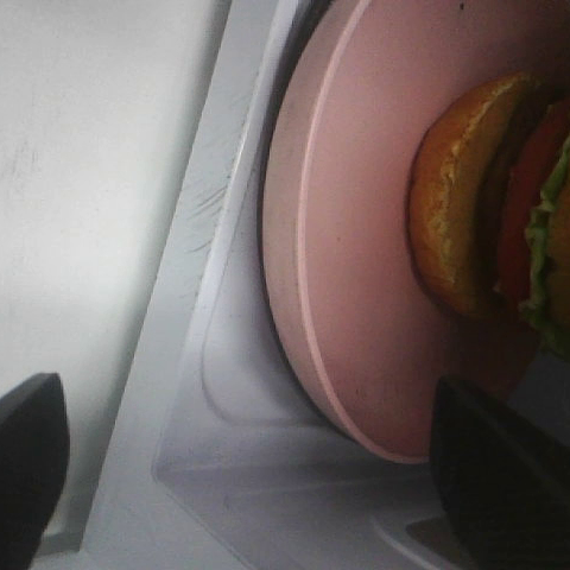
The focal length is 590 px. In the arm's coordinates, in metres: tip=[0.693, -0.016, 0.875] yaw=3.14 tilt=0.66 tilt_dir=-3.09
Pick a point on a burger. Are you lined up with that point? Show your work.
Burger: pixel (512, 202)
Going straight down, the gripper lands at: (29, 258)
Gap right in the image ≈ 0.164 m
Gap up in the image ≈ 0.014 m
Image right, in the arm's axes = (cos(yaw), sin(yaw)) = (cos(3.14), sin(3.14)) = (-1.000, 0.002)
Image up, in the arm's axes = (-sin(yaw), cos(yaw)) = (-0.002, -1.000)
Move = gap right × image right + gap up × image up = 0.164 × (-1.000, 0.002) + 0.014 × (-0.002, -1.000) = (-0.164, -0.014) m
Goal = tip + move = (0.693, -0.016) + (-0.164, -0.014) = (0.529, -0.030) m
Length of the move = √((-0.164)² + (-0.014)²) = 0.165 m
Lined up (within 0.02 m)? 0.165 ≥ 0.02, so no
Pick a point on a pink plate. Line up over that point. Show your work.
Pink plate: pixel (358, 249)
Going straight down, the gripper lands at: (29, 258)
Gap right in the image ≈ 0.121 m
Gap up in the image ≈ -0.008 m
Image right, in the arm's axes = (cos(yaw), sin(yaw)) = (cos(3.14), sin(3.14)) = (-1.000, 0.002)
Image up, in the arm's axes = (-sin(yaw), cos(yaw)) = (-0.002, -1.000)
Move = gap right × image right + gap up × image up = 0.121 × (-1.000, 0.002) + (-0.008) × (-0.002, -1.000) = (-0.121, 0.008) m
Goal = tip + move = (0.693, -0.016) + (-0.121, 0.008) = (0.572, -0.008) m
Length of the move = √((-0.121)² + 0.008²) = 0.121 m
Lined up to begin with (within 0.02 m)? 0.121 ≥ 0.02, so no
